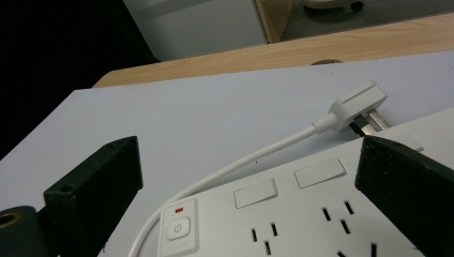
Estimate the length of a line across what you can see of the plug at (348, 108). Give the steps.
True size ≈ 1.7 cm
Opposite edges: (342, 96), (354, 118)
Size in the image = sqrt((354 - 342)^2 + (118 - 96)^2) = 25 px
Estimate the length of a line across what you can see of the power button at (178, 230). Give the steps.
True size ≈ 1.2 cm
Opposite edges: (176, 220), (180, 237)
Size in the image = sqrt((180 - 176)^2 + (237 - 220)^2) = 17 px
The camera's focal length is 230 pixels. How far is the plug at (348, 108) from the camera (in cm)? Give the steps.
Depth = focal length * true size / size in the image = 230 * 1.7 / 25 = 15.6 cm
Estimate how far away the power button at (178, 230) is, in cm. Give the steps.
Depth = focal length * true size / size in the image = 230 * 1.2 / 17 = 16.2 cm
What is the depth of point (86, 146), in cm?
35.0
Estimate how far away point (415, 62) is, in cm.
20.8
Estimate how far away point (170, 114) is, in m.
0.314
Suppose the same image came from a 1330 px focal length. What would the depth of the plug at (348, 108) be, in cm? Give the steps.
Depth = focal length * true size / size in the image = 1330 * 1.7 / 25 = 90.4 cm
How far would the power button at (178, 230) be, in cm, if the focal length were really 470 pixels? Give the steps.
Depth = focal length * true size / size in the image = 470 * 1.2 / 17 = 33.2 cm
